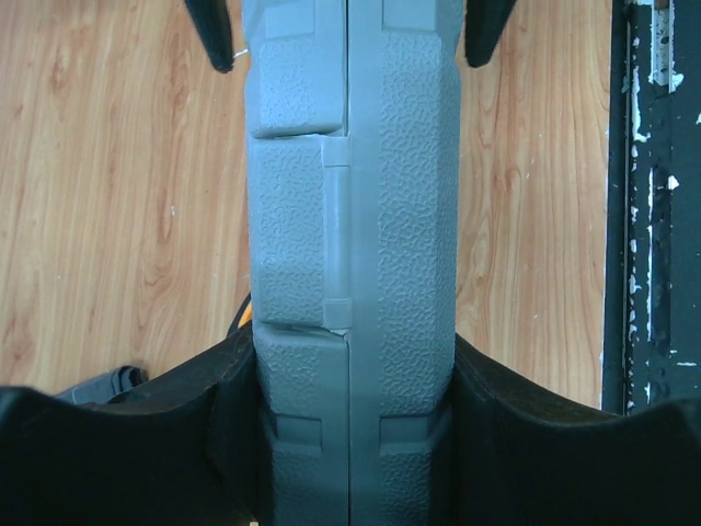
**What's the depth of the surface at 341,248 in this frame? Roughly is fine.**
Roughly 9 cm.

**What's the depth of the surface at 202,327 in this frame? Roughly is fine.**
Roughly 37 cm.

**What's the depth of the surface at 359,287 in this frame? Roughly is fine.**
Roughly 9 cm.

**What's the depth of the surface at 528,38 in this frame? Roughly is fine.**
Roughly 29 cm.

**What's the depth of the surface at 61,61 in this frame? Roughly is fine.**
Roughly 48 cm.

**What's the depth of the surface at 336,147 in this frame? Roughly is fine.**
Roughly 8 cm.

